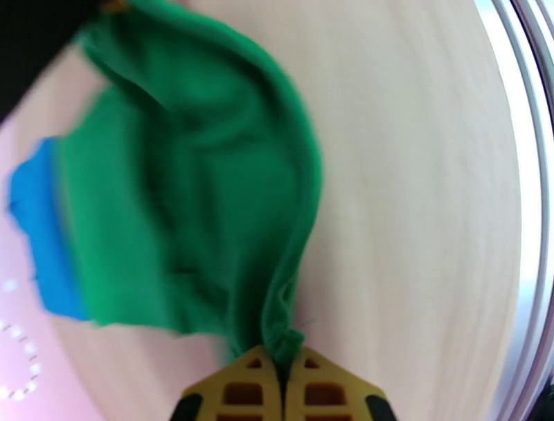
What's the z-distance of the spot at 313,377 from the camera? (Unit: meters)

0.070 meters

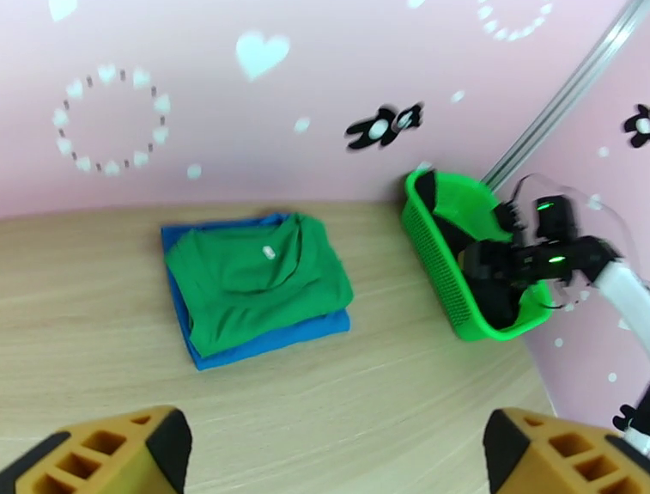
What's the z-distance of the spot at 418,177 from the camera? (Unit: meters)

0.701 meters

